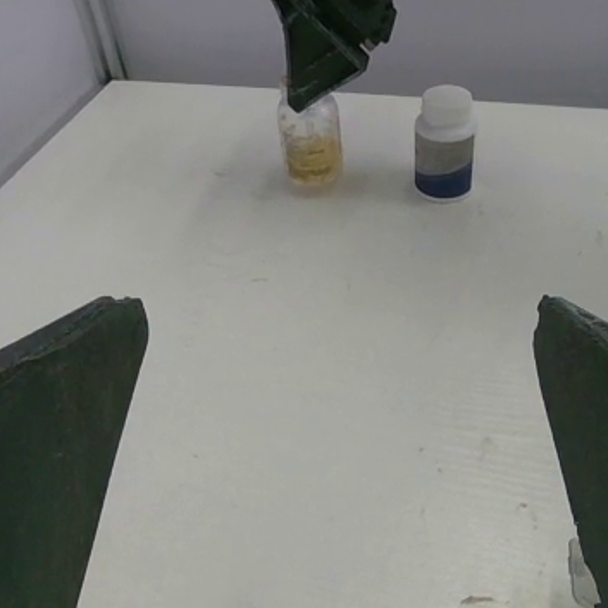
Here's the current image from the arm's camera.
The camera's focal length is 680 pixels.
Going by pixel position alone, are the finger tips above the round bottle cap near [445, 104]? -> no
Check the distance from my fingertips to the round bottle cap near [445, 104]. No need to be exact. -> 0.40 meters
